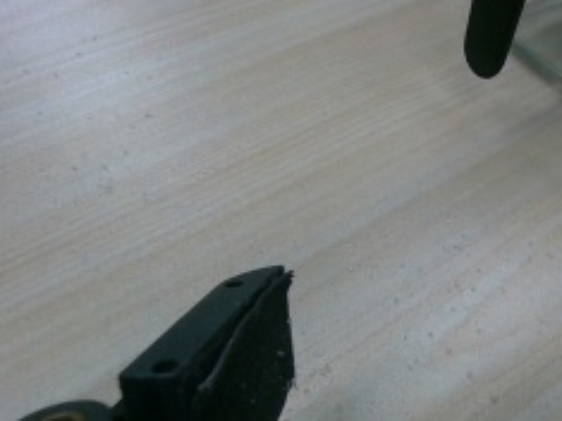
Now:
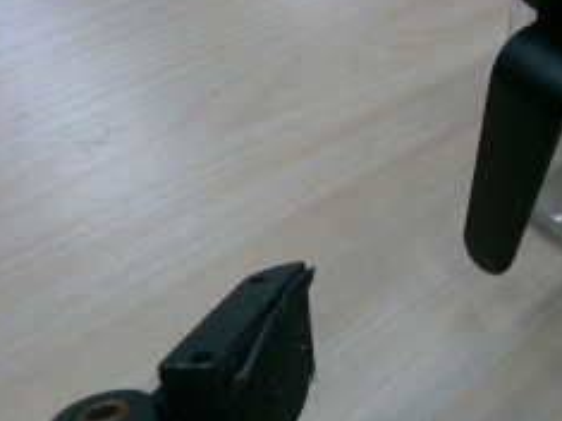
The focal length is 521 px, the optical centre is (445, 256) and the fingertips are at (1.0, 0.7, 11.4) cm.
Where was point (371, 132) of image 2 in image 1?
out of view
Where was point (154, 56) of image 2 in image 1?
out of view
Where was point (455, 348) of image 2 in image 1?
[448, 146]
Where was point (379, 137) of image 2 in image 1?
out of view
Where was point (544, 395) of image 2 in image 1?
[521, 185]
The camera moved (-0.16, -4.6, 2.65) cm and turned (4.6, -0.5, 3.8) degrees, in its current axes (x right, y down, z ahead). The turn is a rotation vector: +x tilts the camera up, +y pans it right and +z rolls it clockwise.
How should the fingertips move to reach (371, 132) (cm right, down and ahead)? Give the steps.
Match in image 1: out of view, so can't triangulate
Depth ≈ 18.8 cm
Right of the camera = (x − centre x) × depth ÷ focal length = (371 − 445) × 18.8 ÷ 521 = -2.7 cm
Down from the camera = (y − centre y) × depth ÷ focal length = (132 − 256) × 18.8 ÷ 521 = -4.5 cm
From the fingertips = (right, down, depth) − fingertips = (-2.7, -4.5, 18.8) − (1.0, 0.7, 11.4) = (-3.7, -5.2, 7.4) cm
Between the fingers? no
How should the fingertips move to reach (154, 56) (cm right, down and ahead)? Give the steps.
Match in image 1: out of view, so can't triangulate
Depth ≈ 21.1 cm
Right of the camera ≈ -11.9 cm
Down from the camera ≈ -8.2 cm
From the fingertips = (right, down, depth) − fingertips = (-11.9, -8.2, 21.1) − (1.0, 0.7, 11.4) = (-12.9, -8.9, 9.7) cm
Between the fingers? no
